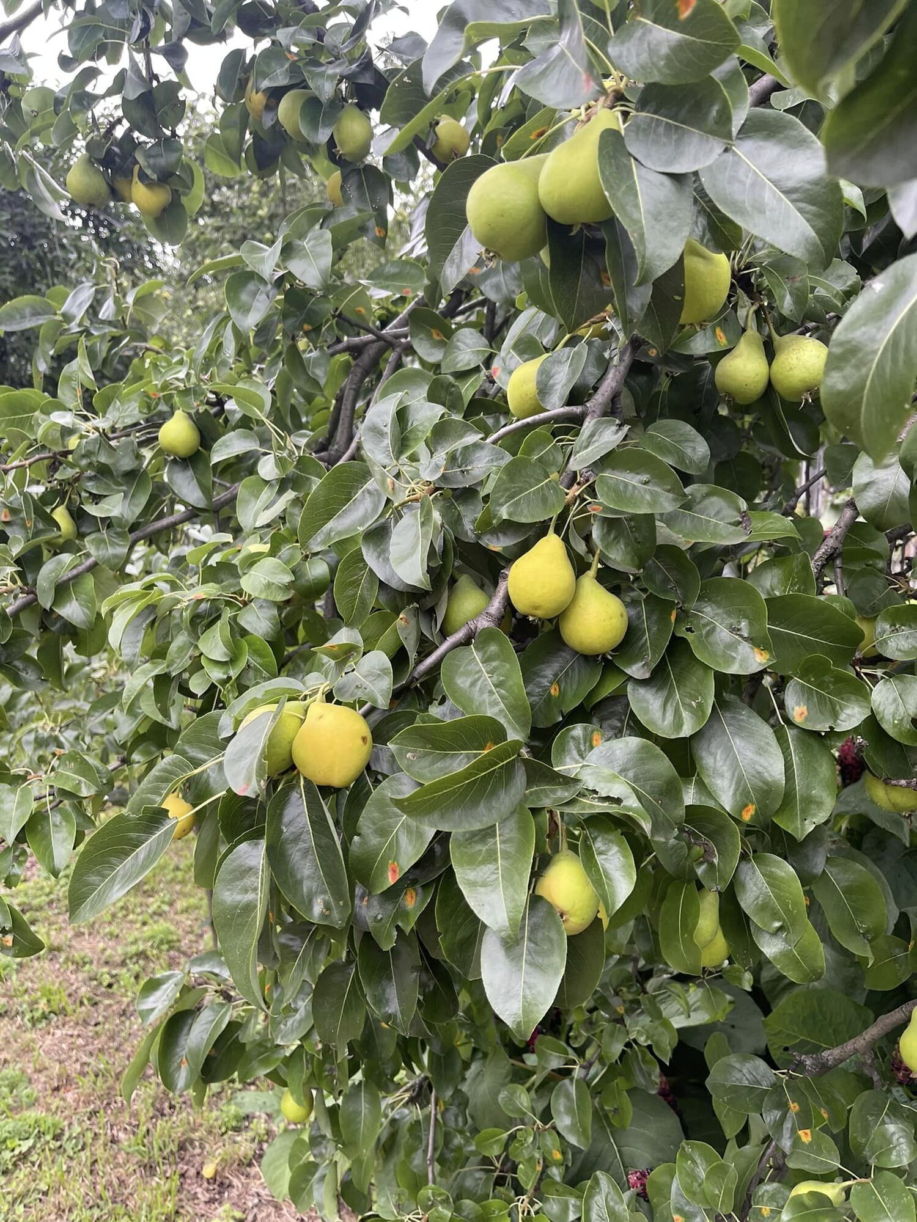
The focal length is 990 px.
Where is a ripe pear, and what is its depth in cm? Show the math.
Pixel: (577, 175)
Edges: (563, 223), (596, 111)
Size in pixels = sqrt((596 - 563)**2 + (223 - 111)**2) = 117 px
Physical size ~ 6.7 cm
Distance from the camera = focal length * physical size / size in pixels = 990 * 6.7 / 117 = 56.7 cm
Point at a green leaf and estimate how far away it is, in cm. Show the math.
Pixel: (242, 913)
Edges: (242, 841), (246, 999)
Size in pixels = sqrt((246 - 242)**2 + (999 - 841)**2) = 158 px
Physical size ~ 9.9 cm
Distance from the camera = focal length * physical size / size in pixels = 990 * 9.9 / 158 = 62.0 cm
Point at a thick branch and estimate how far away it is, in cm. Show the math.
Pixel: (133, 537)
Edges: (6, 611), (236, 489)
Size in pixels = sqrt((236 - 6)**2 + (611 - 489)**2) = 260 px
Physical size ~ 31.6 cm
Distance from the camera = focal length * physical size / size in pixels = 990 * 31.6 / 260 = 120.3 cm
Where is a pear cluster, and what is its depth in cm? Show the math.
Pixel: (567, 597)
Edges: (519, 556), (620, 643)
Size in pixels = sqrt((620 - 519)**2 + (643 - 556)**2) = 133 px
Physical size ~ 8.9 cm
Distance from the camera = focal length * physical size / size in pixels = 990 * 8.9 / 133 = 66.2 cm
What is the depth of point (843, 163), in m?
0.389
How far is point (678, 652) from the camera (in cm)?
69.1
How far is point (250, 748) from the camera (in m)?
0.583
